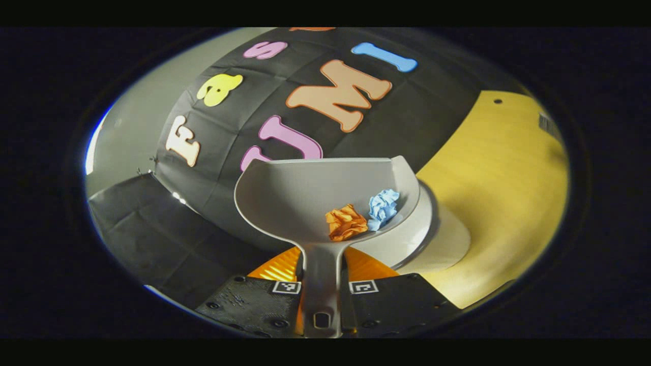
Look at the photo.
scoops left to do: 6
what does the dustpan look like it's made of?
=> it looks like it's made of smooth plastic.
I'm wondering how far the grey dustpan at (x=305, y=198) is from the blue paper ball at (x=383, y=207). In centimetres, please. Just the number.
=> 8.3
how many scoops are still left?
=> there are 6 scoops left to do.
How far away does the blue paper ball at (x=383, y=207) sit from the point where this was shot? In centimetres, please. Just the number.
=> 15.6
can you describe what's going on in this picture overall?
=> a gripper seems to be holding a grey dustpan with two crumpled bits, one orange and one blue, sitting in it. behind it is a dark surface with big colourful letters on it, and there's a yellow surface off to the right. the view is rounded and dark around the edges, like a fisheye lens.
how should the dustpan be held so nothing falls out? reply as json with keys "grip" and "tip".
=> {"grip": "hold it firmly by the handle", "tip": "keep the pan level and move slowly so the contents don't roll out"}
